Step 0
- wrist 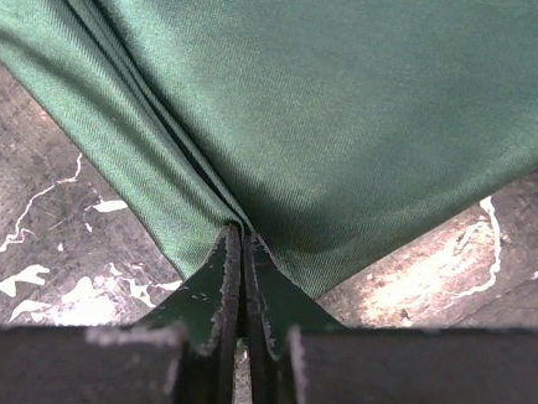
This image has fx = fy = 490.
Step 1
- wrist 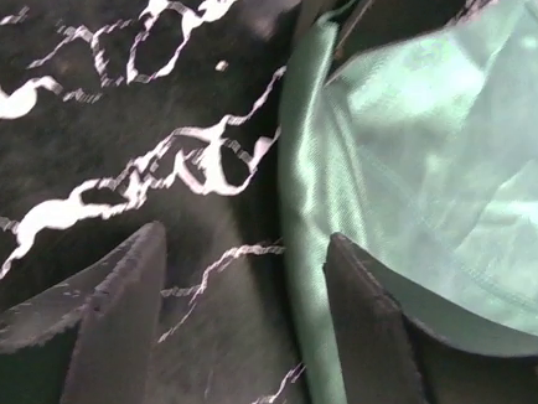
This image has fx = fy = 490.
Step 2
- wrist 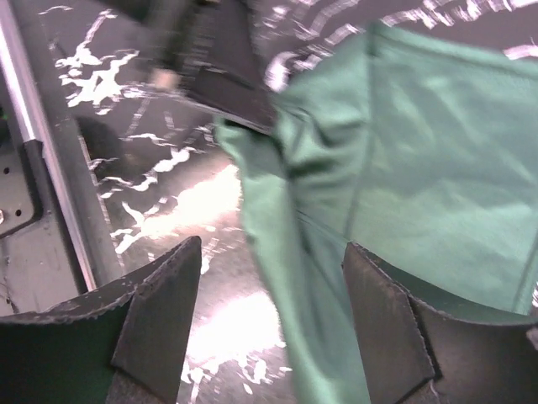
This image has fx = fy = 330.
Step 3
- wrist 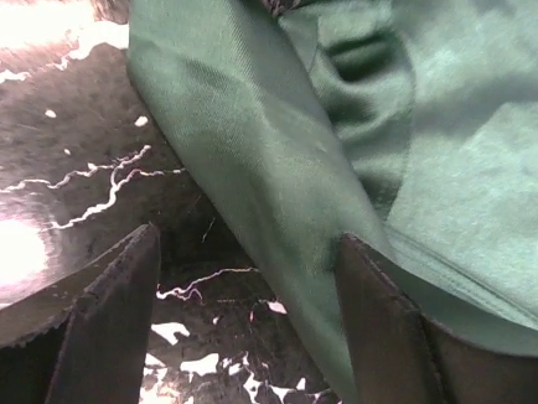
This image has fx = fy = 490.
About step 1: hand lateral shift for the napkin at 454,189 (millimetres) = 106 right
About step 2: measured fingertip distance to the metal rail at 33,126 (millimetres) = 274
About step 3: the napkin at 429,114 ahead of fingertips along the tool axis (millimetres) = 70
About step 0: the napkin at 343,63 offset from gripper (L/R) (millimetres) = 27 right
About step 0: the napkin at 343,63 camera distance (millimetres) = 131
